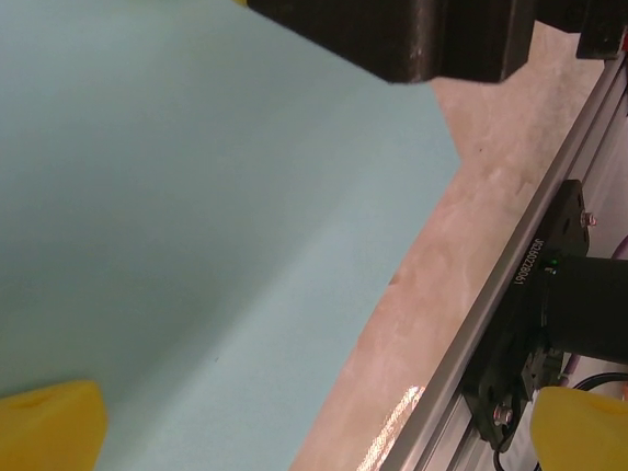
- Judging from the image, how far is point column 196, row 370 from point column 304, row 440 (m)? Leave out the unit.
= 0.05
- point column 196, row 370 further than 0.048 m from cam
Write 1 for yes and 0 for no.
= 1
- What distance separates point column 155, row 181 from the camera (m)? Leave out the unit.
= 0.10
- Point column 64, row 251 vs point column 258, row 87: is the first one nearer the camera? Write 1 for yes and 0 for no.
= 1
- Which is closest to the camera between point column 578, row 451 and point column 257, row 122?
= point column 578, row 451
- Could you tell me how far apart point column 257, row 122 and point column 64, row 251 really are (m)? Leave out the unit.
= 0.06
